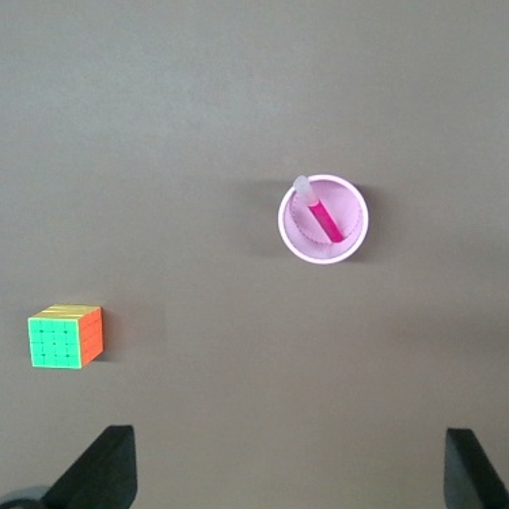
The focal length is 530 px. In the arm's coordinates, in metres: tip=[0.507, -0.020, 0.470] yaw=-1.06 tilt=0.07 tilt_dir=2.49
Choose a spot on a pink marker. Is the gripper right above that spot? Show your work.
Pink marker: at (303, 187)
Going straight down, the gripper lands at: (340, 268)
Gap right in the image ≈ -0.033 m
Gap up in the image ≈ 0.094 m
Image right, in the arm's axes = (cos(yaw), sin(yaw)) = (cos(-1.06), sin(-1.06)) = (0.489, -0.872)
Image up, in the arm's axes = (-sin(yaw), cos(yaw)) = (0.872, 0.489)
Move = gap right × image right + gap up × image up = -0.033 × (0.489, -0.872) + 0.094 × (0.872, 0.489) = (0.066, 0.075) m
New position = tip + move = (0.507, -0.020) + (0.066, 0.075) = (0.573, 0.055) m
Length of the move = √(0.066² + 0.075²) = 0.100 m
Lined up (within 0.02 m)? 0.100 ≥ 0.02, so no
